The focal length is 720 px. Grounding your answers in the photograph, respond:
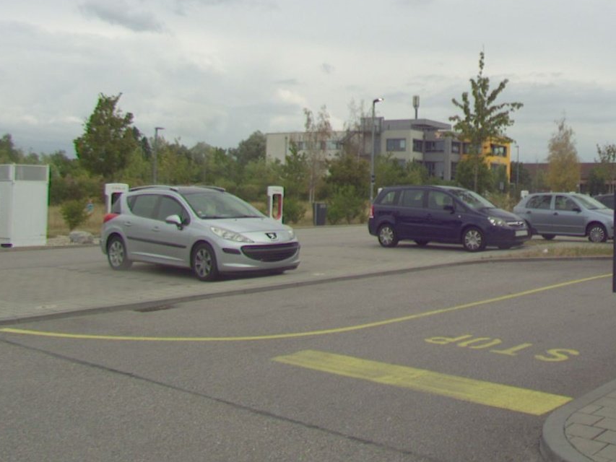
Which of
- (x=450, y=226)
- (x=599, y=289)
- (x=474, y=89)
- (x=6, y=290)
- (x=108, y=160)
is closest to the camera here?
(x=599, y=289)

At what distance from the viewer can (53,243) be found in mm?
24316

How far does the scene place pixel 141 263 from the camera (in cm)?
1338

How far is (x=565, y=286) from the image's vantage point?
35.5 ft

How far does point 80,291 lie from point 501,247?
9.46 metres

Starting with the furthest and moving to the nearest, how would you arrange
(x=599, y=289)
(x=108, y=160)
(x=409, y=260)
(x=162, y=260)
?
(x=108, y=160), (x=409, y=260), (x=162, y=260), (x=599, y=289)

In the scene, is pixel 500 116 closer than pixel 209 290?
No

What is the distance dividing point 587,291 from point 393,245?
29.8 feet

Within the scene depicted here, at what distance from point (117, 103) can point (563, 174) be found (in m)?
47.7

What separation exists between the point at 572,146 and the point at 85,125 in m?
49.9

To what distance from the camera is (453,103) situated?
2080cm

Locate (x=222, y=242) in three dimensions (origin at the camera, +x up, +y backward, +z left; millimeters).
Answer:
(-159, -11947, 1289)

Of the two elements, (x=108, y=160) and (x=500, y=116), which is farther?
(x=108, y=160)

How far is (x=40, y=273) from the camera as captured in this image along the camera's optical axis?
14.4 metres

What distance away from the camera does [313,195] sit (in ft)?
210

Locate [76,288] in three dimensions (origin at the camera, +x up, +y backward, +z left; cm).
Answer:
(-83, -1226, 349)

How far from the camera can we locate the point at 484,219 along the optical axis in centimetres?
1695

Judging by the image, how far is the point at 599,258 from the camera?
1482 centimetres

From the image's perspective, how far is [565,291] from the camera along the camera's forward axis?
33.3 feet

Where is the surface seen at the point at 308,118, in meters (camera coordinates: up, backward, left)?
(9.66, -63.73, -0.22)

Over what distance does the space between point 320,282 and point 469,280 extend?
2471mm

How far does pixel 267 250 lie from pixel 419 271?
299 cm

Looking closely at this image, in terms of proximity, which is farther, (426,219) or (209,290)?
(426,219)
